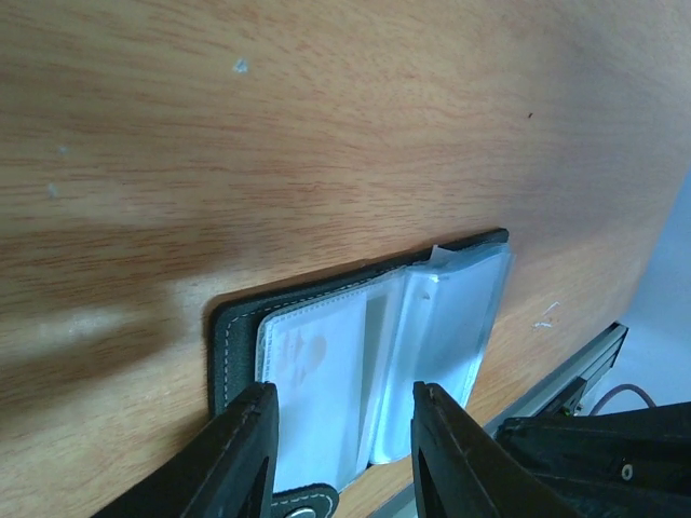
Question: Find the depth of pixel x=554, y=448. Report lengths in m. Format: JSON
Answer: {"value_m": 0.157}

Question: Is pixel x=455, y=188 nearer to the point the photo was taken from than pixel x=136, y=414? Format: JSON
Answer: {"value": false}

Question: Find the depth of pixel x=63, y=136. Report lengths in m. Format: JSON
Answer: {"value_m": 0.072}

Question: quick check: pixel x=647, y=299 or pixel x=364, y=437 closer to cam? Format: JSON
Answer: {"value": "pixel x=364, y=437"}

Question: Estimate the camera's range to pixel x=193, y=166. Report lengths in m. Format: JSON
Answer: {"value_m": 0.090}

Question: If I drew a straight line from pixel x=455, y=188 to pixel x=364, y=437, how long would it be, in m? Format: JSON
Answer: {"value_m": 0.106}

